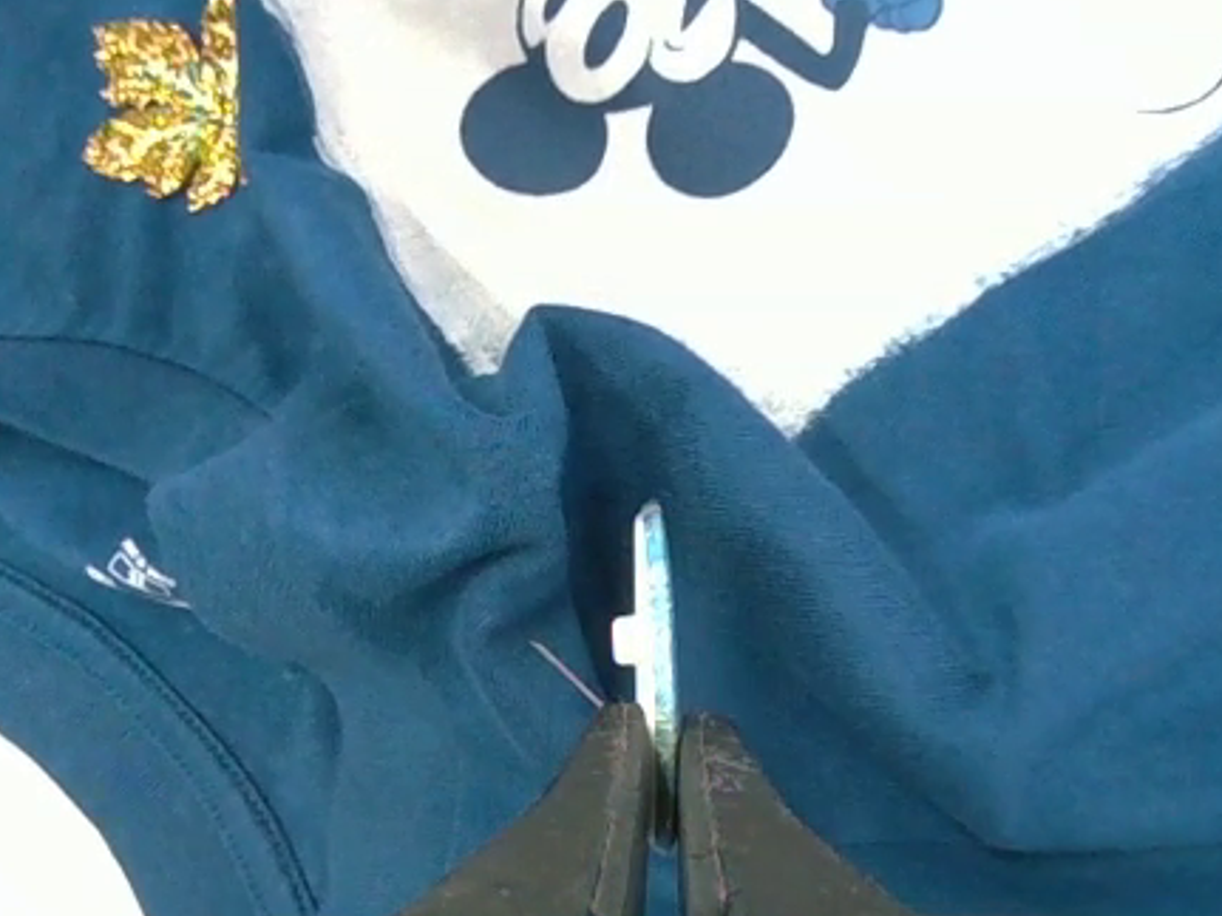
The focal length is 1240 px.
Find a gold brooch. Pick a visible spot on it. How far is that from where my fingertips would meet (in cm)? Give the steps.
Where the fingertips would meet: pixel (660, 739), depth ≈ 14.9 cm
Gold brooch: pixel (165, 148), depth ≈ 23.1 cm
Forward = object depth − fingertip depth = 23.1 − 14.9 = 8.2 cm
Right of the fingertips ≈ -9.5 cm
Down from the fingertips ≈ -10.1 cm
Distance = √(forward² + right² + down²) = √(8.2² + (-9.5)² + (-10.1)²) = 16.1 cm
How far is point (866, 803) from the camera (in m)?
0.182
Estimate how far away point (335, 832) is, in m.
0.200
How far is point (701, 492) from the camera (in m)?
0.176
